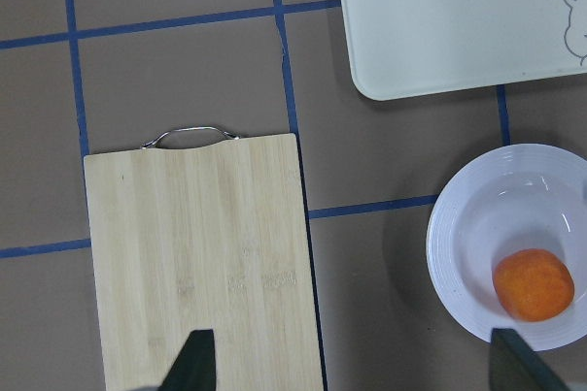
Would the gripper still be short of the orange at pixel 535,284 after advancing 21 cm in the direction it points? yes
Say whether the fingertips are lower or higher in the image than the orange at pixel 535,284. The fingertips are lower in the image.
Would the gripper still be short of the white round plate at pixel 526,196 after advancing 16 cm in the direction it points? yes
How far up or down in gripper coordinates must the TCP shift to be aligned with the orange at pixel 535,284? For the arm to point straight at the orange at pixel 535,284, its up/down shift in gripper coordinates is 79 mm down.
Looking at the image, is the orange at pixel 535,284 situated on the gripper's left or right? Right, I think.
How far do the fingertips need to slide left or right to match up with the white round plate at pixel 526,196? 222 mm to the right to line up with the white round plate at pixel 526,196.
